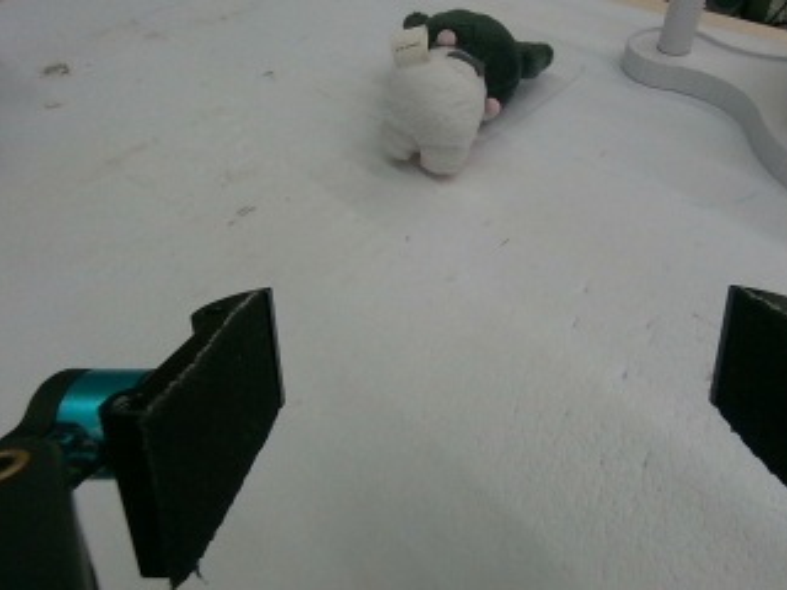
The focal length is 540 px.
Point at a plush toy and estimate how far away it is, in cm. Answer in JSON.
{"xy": [438, 92], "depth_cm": 23.8}
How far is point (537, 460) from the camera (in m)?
0.169
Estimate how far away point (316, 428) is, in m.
0.179
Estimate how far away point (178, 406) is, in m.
0.068
